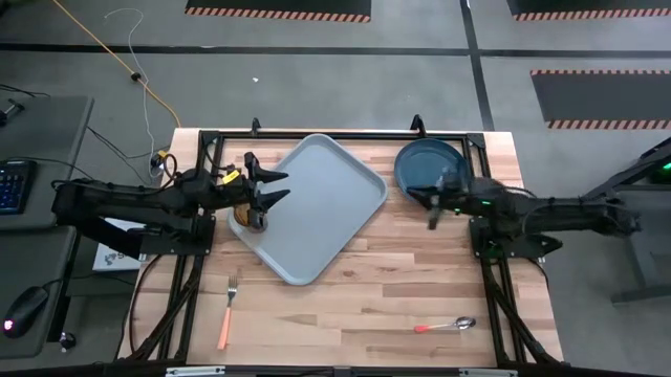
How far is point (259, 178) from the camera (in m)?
0.796
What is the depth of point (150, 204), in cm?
75.7
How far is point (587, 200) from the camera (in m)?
0.753
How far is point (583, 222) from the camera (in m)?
0.806
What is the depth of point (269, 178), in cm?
79.1
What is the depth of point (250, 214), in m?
0.726
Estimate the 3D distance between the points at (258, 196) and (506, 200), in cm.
58.8
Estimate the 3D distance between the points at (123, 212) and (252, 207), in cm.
34.7
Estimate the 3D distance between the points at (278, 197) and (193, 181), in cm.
18.2
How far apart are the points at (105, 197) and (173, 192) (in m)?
0.134
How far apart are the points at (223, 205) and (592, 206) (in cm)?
83.3
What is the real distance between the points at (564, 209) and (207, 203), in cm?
81.7
